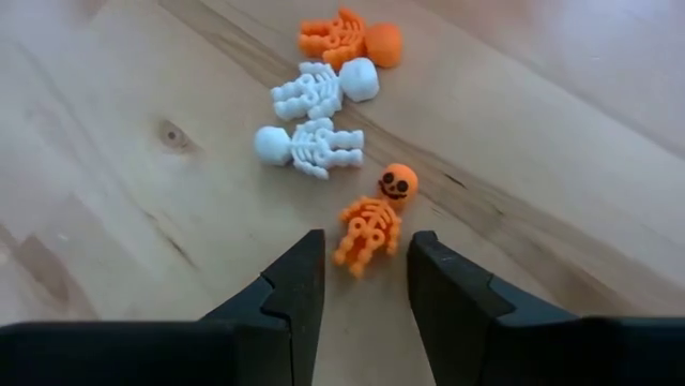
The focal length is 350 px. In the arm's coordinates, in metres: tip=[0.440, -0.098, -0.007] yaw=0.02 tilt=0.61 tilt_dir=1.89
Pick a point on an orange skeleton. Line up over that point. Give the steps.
Orange skeleton: pixel (374, 219)
Where the gripper would land: (373, 250)
Error right in the image ≈ 0.001 m
Error up in the image ≈ 0.009 m
Image right, in the arm's axes = (cos(yaw), sin(yaw)) = (cos(0.02), sin(0.02)) = (1.000, 0.020)
Image up, in the arm's axes = (-sin(yaw), cos(yaw)) = (-0.020, 1.000)
Move = error right * image right + error up * image up = 0.001 * (1.000, 0.020) + 0.009 * (-0.020, 1.000) = (0.001, 0.009) m
Goal = tip + move = (0.440, -0.098) + (0.001, 0.009) = (0.441, -0.089) m
Length of the move = sqrt(0.001^2 + 0.009^2) = 0.009 m
Already lined up (within 0.02 m)? 0.009 < 0.02, so yes
